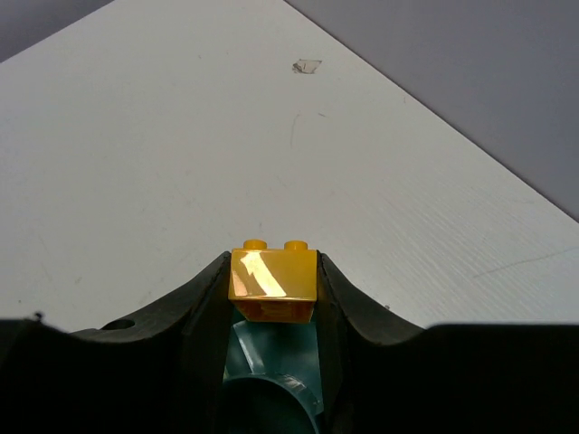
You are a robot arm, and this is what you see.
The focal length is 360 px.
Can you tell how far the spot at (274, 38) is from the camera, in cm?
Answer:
40.4 centimeters.
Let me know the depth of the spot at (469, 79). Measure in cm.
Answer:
29.2 centimeters.
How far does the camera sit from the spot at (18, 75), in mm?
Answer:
418 millimeters.
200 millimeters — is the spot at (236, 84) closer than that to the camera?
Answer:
No.
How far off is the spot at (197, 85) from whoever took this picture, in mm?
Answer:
385 millimeters.
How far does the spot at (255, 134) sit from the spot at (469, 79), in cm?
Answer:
19.6 centimeters.
